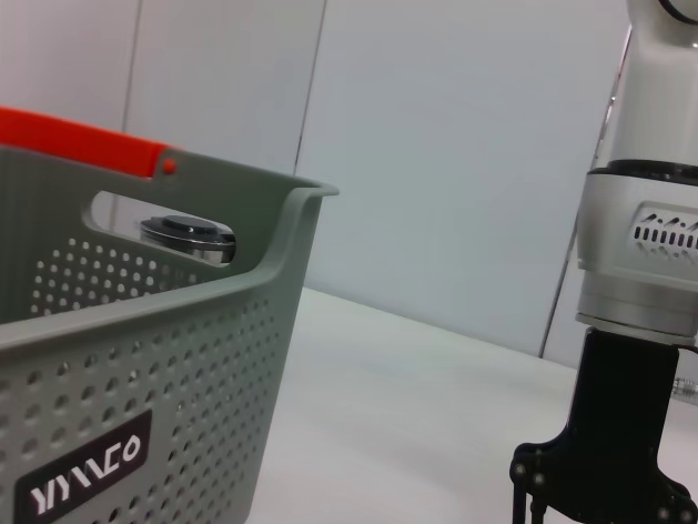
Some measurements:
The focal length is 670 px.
> So how far away from us is the spot at pixel 58,334 in this picture?
A) 43 mm
B) 175 mm
C) 87 mm
B)
> Depth reading at the spot at pixel 621,401?
A) 592 mm
B) 334 mm
B)
> So which is further, the spot at pixel 189,461 or the spot at pixel 686,444?
A) the spot at pixel 686,444
B) the spot at pixel 189,461
A)
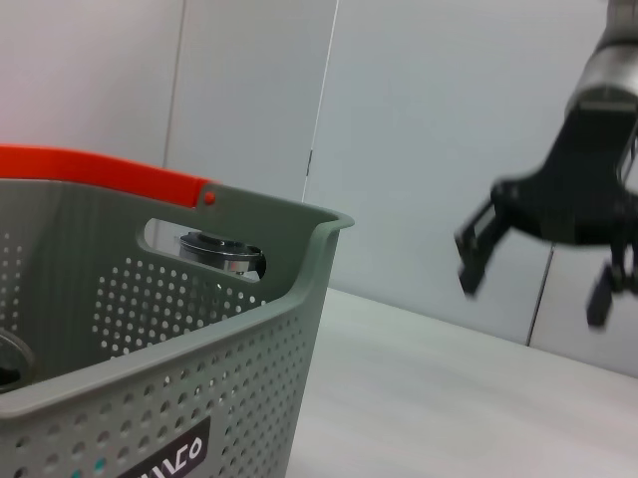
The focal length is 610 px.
> So how far away from us is the spot at pixel 257,314 in this picture?
A) 182 mm
B) 277 mm
C) 421 mm
B)
> Depth reading at the spot at pixel 294,39?
A) 379 mm
B) 805 mm
B)
> So which is further, the spot at pixel 548,76 or the spot at pixel 259,457?
A) the spot at pixel 548,76
B) the spot at pixel 259,457
A)
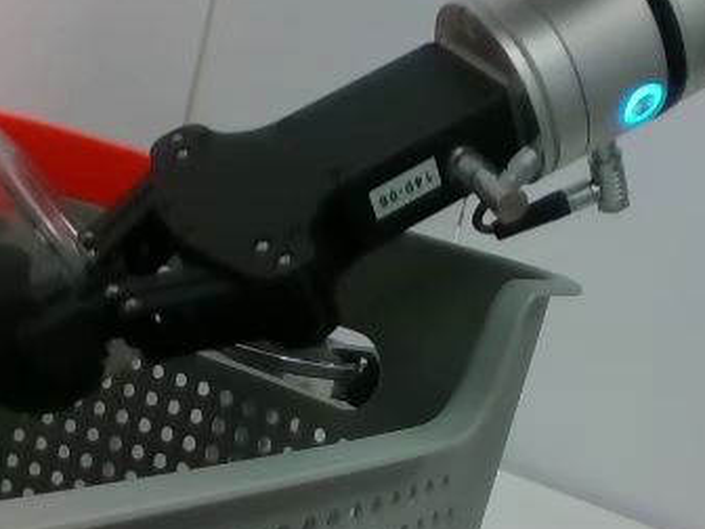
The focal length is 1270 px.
> So how far away from us is the spot at pixel 492,395 in this picture?
A) 1316 mm
B) 646 mm
C) 317 mm
D) 155 mm
C)
> Depth reading at the spot at pixel 366,156?
A) 181 mm
B) 350 mm
C) 48 mm
D) 93 mm
B)
> So which is further, the spot at pixel 110,7 or the spot at pixel 557,485?
A) the spot at pixel 557,485
B) the spot at pixel 110,7
A)
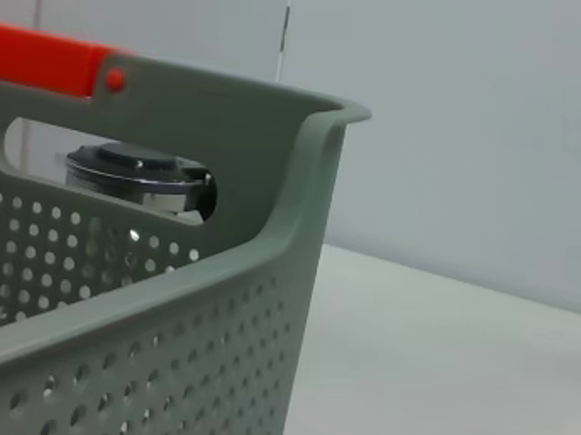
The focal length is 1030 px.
> So how far away from us is the spot at pixel 434,210 in this picture?
A) 904 mm
B) 327 mm
C) 544 mm
A)
> Depth reading at the spot at pixel 307,271?
A) 166 mm
B) 350 mm
B)
> So which is further, the spot at pixel 424,251 or the spot at pixel 231,259?
A) the spot at pixel 424,251
B) the spot at pixel 231,259
A)
